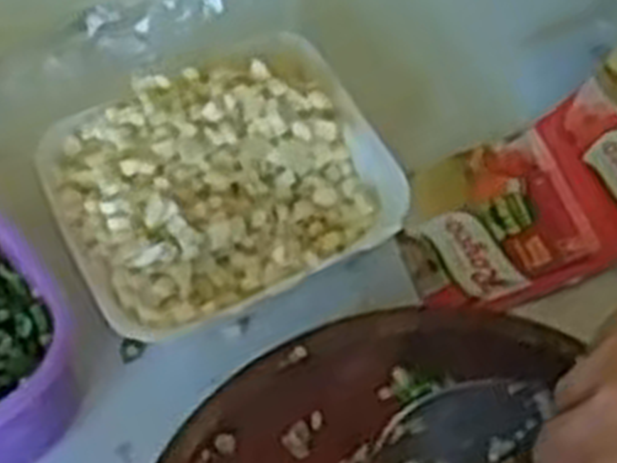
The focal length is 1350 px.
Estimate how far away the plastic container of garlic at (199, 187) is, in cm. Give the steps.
Opposite edges: (70, 256), (361, 111)
Physical size ≈ 13.0 cm
Size in the image = √((361 - 70)² + (256 - 111)²) = 325 px
Distance from the camera = focal length × physical size / size in the image = 1350 × 13.0 / 325 = 54.0 cm
